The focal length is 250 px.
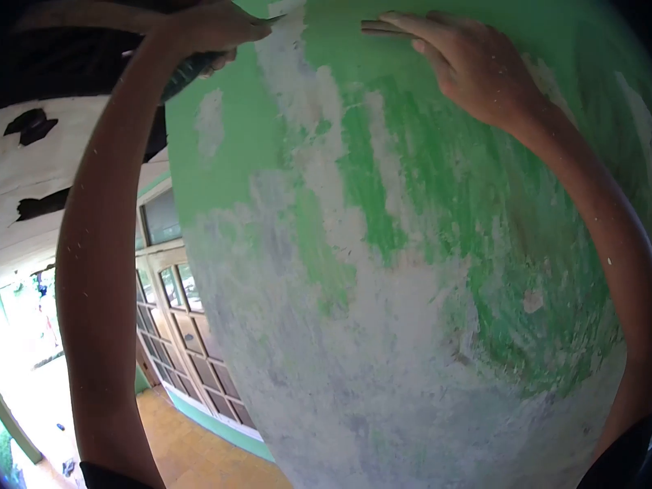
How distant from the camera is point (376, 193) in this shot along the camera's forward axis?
230mm

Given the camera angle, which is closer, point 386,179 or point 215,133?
point 386,179

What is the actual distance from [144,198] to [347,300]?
1.60 meters

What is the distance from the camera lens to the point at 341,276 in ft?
0.86

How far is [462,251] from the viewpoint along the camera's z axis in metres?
0.21

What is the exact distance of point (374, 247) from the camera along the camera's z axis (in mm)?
242

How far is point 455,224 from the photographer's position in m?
0.21

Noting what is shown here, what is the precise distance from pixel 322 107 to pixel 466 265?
0.684 ft

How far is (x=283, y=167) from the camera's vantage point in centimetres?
26.2

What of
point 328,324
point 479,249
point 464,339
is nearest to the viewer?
point 479,249

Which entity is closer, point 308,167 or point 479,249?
point 479,249

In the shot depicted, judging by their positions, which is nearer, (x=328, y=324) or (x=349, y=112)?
(x=349, y=112)

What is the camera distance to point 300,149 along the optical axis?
0.25 meters

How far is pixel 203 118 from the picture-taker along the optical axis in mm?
292

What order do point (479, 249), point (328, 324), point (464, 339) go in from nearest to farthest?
1. point (479, 249)
2. point (464, 339)
3. point (328, 324)

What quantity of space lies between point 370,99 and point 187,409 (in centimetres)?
287.1

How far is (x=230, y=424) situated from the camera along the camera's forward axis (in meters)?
1.53

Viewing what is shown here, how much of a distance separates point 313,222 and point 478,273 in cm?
17.6

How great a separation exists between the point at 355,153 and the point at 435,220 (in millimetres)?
98

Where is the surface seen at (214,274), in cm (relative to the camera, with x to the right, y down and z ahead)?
(-16.7, 4.3, 34.7)

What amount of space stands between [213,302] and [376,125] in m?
0.34

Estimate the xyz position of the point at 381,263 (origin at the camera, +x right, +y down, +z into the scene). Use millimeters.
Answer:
(55, 19, 242)

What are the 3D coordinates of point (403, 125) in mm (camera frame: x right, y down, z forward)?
(71, -110, 204)
